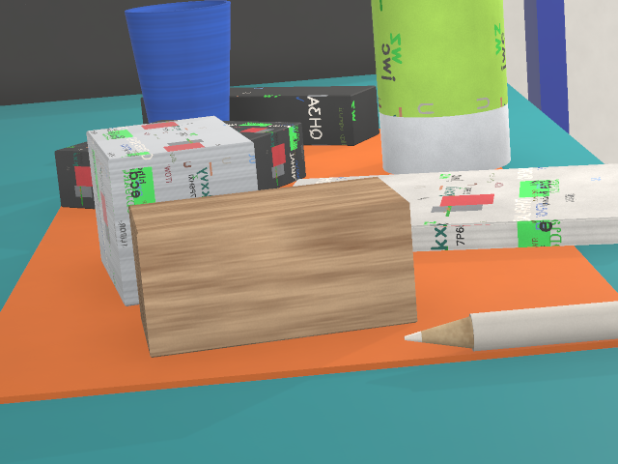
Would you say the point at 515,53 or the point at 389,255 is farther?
the point at 515,53

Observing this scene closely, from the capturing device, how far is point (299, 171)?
990 millimetres

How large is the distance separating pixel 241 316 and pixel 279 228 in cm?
4.2

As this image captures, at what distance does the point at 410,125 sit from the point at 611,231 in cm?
23.4

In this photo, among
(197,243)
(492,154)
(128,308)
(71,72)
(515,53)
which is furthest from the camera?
(515,53)

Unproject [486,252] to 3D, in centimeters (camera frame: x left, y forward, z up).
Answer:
(-9.3, 76.3, -1.1)

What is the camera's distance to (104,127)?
131.3 centimetres

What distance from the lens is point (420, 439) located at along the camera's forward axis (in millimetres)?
527

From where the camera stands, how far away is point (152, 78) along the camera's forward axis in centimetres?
107.5

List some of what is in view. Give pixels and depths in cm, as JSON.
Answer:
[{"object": "cup", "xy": [182, 58], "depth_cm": 106.3}]

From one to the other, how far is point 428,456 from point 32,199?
566 millimetres

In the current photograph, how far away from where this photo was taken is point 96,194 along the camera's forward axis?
2.586 feet

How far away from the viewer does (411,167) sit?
970 millimetres

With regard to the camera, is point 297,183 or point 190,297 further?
point 297,183

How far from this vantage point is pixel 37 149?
4.014ft

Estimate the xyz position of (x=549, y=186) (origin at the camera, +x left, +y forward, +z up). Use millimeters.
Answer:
(-140, 843, 27)

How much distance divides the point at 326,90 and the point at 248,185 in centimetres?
41.8

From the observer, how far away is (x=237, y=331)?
2.099ft
